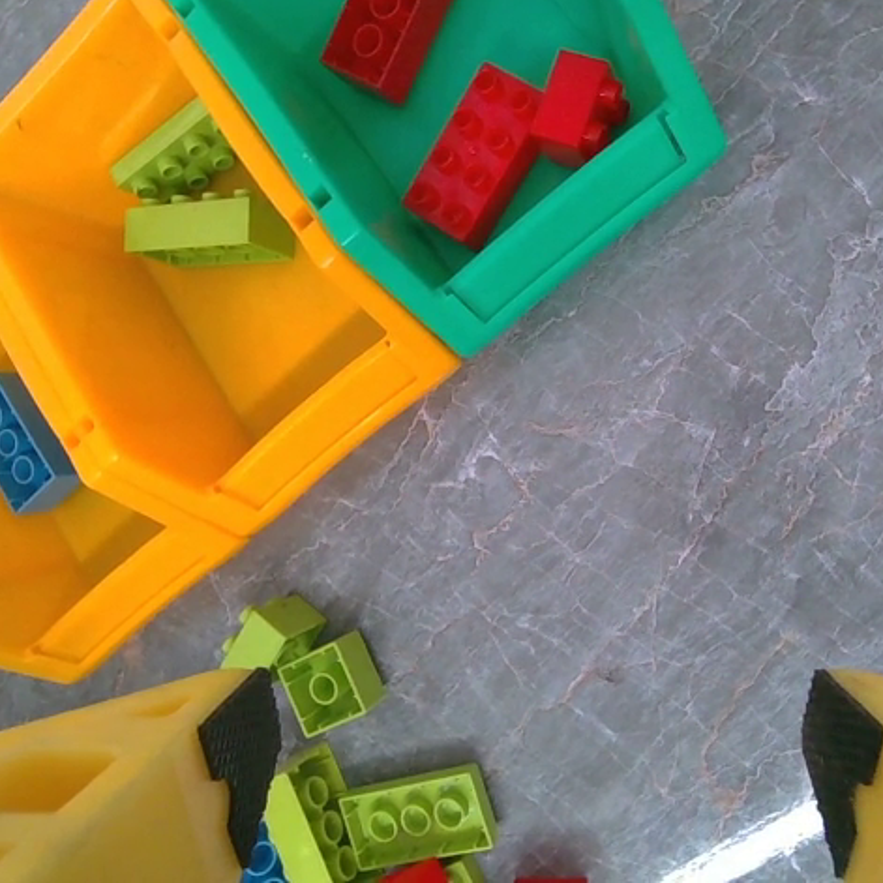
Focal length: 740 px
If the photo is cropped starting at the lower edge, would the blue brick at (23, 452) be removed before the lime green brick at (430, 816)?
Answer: no
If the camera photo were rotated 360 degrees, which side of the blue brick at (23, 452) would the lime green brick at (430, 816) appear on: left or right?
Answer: right
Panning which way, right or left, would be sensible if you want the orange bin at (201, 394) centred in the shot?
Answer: left
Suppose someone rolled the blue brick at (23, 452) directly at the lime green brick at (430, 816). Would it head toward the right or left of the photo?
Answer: right
